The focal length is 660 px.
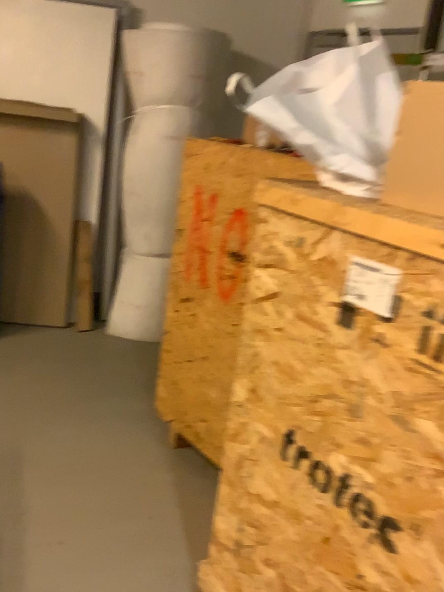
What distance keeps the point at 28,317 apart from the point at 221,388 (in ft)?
7.23

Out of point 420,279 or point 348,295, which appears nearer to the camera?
point 420,279

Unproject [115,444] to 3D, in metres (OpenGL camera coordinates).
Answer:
(-0.50, -0.70, -3.08)

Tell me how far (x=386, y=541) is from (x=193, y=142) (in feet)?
6.29

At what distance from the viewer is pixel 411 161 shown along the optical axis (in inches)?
54.2

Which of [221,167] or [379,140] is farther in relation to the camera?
[221,167]

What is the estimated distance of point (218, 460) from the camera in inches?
109

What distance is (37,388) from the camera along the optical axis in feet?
11.6

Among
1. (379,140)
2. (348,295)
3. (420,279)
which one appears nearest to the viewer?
(420,279)

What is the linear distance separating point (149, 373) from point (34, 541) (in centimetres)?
171

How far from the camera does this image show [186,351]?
2.90m

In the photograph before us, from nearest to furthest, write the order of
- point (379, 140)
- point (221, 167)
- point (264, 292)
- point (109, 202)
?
point (379, 140) → point (264, 292) → point (221, 167) → point (109, 202)

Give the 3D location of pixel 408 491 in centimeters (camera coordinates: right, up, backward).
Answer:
(38, -40, -135)

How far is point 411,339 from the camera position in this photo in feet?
4.37

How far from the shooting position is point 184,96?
413 cm

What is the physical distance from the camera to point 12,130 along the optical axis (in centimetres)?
425

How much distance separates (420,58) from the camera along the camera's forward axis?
3.81 meters

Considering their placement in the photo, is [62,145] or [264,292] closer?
[264,292]

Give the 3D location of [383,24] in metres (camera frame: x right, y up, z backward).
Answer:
(0.98, 1.66, -4.12)

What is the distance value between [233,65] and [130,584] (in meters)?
3.67

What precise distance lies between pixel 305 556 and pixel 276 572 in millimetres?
147

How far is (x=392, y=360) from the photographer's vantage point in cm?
138

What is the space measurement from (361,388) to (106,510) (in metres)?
1.49
